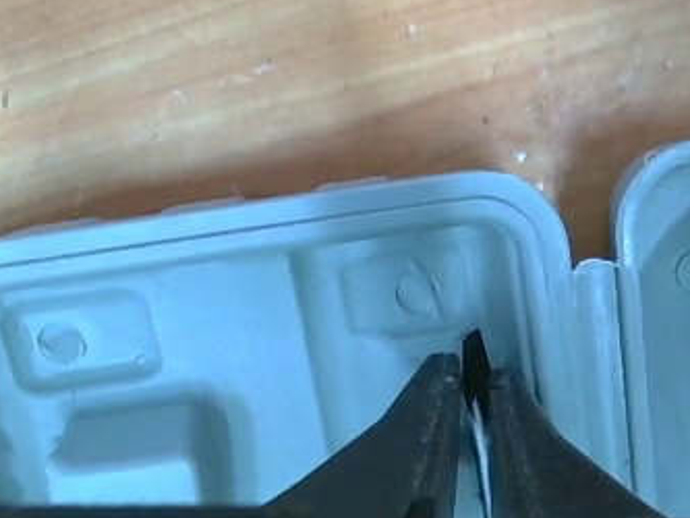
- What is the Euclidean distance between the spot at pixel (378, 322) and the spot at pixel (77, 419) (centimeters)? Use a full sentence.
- The 3D distance between the spot at pixel (378, 322) and the spot at pixel (77, 419) comes to 5.9 centimeters.
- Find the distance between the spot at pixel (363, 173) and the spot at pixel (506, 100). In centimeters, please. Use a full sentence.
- The segment joining the spot at pixel (363, 173) and the spot at pixel (506, 100) has a length of 3.0 centimeters.
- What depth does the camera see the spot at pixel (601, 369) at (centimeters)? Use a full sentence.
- From where the picture was taken, the spot at pixel (601, 369) is about 13.8 centimeters away.
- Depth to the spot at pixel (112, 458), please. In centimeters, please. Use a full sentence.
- The camera depth at the spot at pixel (112, 458) is 15.0 centimeters.
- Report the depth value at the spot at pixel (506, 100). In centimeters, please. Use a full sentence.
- From the lens, the spot at pixel (506, 100) is about 14.8 centimeters away.
